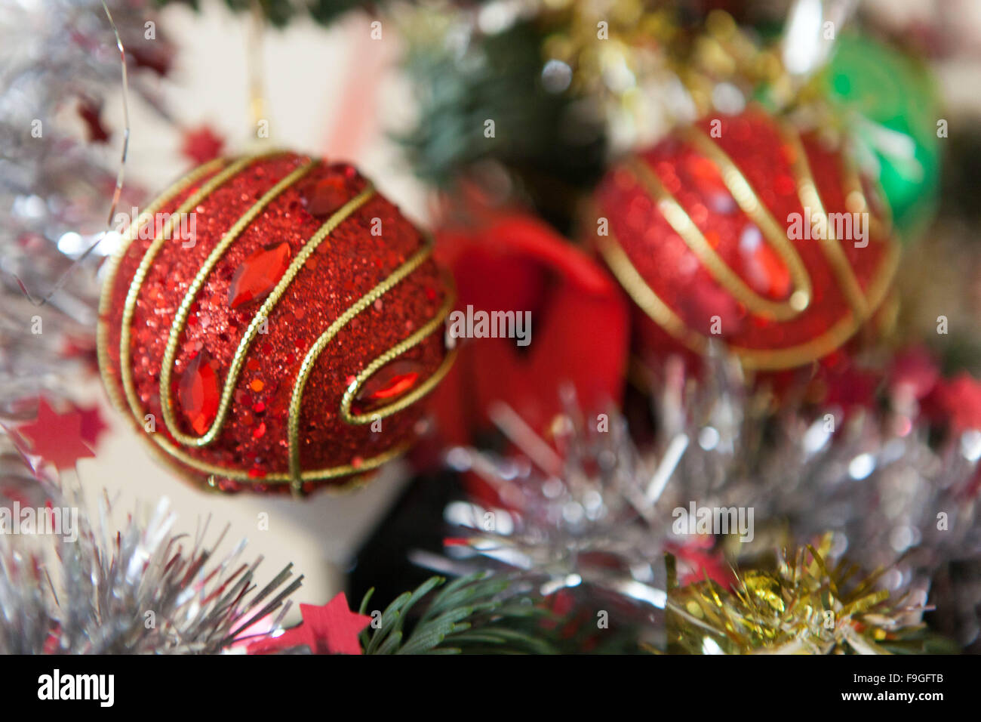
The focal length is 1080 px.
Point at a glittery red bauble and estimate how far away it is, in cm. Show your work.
Position in the image: (273, 324)
Endpoints: (102, 316), (441, 333)
Apparent size = sqrt((441 - 102)^2 + (333 - 316)^2) = 339 px
True size ≈ 7.3 cm
Distance = focal length * true size / apparent size = 1080 * 7.3 / 339 = 23.3 cm
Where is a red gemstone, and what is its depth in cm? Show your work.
Position in the image: (199, 393)
Endpoints: (198, 433), (200, 352)
Apparent size = sqrt((200 - 198)^2 + (433 - 352)^2) = 81 px
True size ≈ 1.7 cm
Distance = focal length * true size / apparent size = 1080 * 1.7 / 81 = 22.7 cm
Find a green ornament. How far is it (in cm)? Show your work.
Position in the image: (890, 124)
Endpoints: (859, 35), (925, 226)
Apparent size = sqrt((925 - 859)^2 + (226 - 35)^2) = 202 px
True size ≈ 6.6 cm
Distance = focal length * true size / apparent size = 1080 * 6.6 / 202 = 35.3 cm
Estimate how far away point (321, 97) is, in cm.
42.6
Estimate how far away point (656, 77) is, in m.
0.355
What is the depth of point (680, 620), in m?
0.237
